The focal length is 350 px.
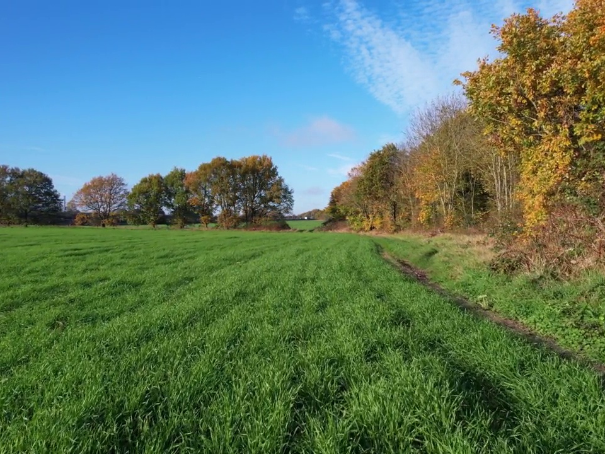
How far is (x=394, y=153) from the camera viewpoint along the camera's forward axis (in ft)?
165

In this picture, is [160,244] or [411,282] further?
[160,244]

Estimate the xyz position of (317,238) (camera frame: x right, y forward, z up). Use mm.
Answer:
(1786, 39847, -1274)

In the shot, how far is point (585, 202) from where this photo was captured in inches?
361

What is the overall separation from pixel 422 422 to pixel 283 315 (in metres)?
3.74

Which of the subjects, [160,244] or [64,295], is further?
[160,244]

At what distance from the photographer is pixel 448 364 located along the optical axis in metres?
4.01

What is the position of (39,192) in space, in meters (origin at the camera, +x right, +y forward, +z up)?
(-55.88, 73.22, 7.43)

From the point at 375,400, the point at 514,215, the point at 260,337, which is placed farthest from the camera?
the point at 514,215

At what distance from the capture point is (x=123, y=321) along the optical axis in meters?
5.89

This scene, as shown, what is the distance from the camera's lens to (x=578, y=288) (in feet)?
22.9

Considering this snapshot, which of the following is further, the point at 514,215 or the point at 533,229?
the point at 514,215

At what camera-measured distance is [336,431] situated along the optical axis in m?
2.69

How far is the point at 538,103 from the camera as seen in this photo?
10864 millimetres

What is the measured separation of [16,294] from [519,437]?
10045 mm

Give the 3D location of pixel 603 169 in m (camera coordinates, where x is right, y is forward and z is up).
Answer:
(8.26, 9.49, 1.58)

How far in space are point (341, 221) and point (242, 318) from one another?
2518 inches

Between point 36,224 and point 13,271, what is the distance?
7566 cm

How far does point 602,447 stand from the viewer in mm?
2558

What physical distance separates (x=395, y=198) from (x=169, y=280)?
1662 inches

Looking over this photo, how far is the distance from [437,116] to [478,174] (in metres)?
6.68

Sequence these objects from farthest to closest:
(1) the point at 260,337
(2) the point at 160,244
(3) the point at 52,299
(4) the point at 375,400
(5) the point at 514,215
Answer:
1. (2) the point at 160,244
2. (5) the point at 514,215
3. (3) the point at 52,299
4. (1) the point at 260,337
5. (4) the point at 375,400

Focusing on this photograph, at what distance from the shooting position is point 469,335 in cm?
509
